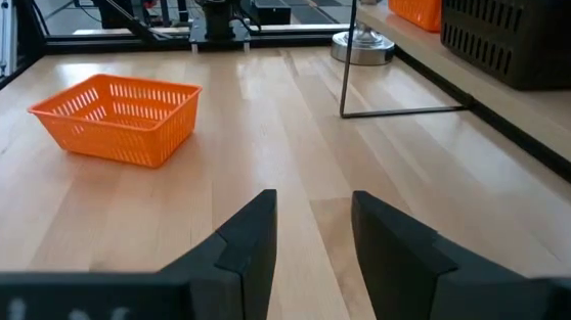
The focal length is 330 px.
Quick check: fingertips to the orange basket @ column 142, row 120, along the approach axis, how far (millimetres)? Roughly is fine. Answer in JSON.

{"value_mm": 333}

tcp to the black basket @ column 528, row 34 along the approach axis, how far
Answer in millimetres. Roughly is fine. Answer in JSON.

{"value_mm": 96}

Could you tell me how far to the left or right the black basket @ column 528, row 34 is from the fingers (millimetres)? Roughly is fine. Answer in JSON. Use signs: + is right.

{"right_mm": 123}

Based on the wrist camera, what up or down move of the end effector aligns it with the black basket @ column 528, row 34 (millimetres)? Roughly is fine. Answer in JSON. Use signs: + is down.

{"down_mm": -54}

